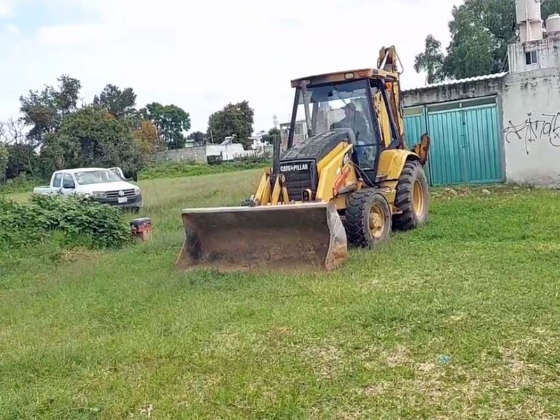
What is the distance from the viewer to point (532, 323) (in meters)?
4.87

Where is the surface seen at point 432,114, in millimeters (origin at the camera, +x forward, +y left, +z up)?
(14940, -3685, 2303)

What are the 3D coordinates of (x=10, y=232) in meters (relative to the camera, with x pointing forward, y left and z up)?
(11.28, 4.94, -0.40)

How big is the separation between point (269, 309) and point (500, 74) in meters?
10.3

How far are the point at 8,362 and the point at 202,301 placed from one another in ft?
6.65

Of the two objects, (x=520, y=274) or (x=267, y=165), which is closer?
(x=520, y=274)

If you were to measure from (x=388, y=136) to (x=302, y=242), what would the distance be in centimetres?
297

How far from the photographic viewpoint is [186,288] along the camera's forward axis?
23.4 feet

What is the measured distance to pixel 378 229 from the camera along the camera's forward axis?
8763 millimetres

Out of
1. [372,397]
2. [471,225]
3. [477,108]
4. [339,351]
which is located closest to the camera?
[372,397]

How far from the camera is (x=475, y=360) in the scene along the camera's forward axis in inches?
170

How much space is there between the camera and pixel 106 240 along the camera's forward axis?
38.5 feet

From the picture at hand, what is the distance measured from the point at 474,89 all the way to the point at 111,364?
38.3ft

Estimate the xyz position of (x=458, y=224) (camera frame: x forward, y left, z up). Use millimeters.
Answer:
(9698, -2796, -224)

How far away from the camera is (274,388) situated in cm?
420

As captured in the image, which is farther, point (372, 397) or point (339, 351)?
point (339, 351)

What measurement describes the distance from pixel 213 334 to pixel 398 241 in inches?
165

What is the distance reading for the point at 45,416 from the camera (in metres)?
4.08

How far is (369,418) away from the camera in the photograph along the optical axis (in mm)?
3685

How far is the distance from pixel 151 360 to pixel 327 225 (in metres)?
3.08

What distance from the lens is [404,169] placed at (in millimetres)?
9878

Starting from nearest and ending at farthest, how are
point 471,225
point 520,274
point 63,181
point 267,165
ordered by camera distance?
1. point 520,274
2. point 471,225
3. point 63,181
4. point 267,165

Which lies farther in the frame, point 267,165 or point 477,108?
point 267,165
